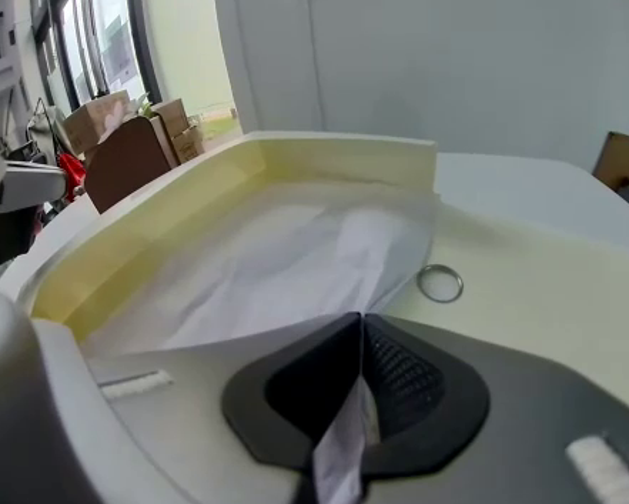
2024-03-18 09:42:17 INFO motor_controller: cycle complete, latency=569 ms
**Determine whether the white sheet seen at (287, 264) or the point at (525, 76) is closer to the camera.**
The white sheet seen at (287, 264).

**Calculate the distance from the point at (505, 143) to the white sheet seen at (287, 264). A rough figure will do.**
Approximately 38 inches.

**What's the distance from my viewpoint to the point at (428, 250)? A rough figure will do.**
Approximately 6 inches.

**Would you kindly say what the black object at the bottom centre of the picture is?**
It is the black gripper of the robot or hand-held device, with two fingertips meeting at a point.

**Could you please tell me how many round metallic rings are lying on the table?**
One ring

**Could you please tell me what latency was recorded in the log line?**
569 ms

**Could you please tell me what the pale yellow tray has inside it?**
A crumpled white sheet or cloth is lying in the pale yellow tray.

